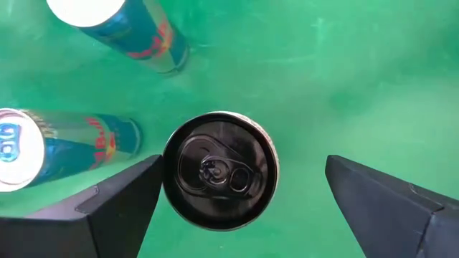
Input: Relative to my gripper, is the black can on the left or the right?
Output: left
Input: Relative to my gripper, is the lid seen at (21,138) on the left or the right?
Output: left
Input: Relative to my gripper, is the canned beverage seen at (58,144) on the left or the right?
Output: left
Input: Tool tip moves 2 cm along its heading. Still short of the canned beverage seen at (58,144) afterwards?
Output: yes
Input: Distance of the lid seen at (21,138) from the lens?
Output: 14.0 cm
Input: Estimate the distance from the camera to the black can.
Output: 10.5 cm
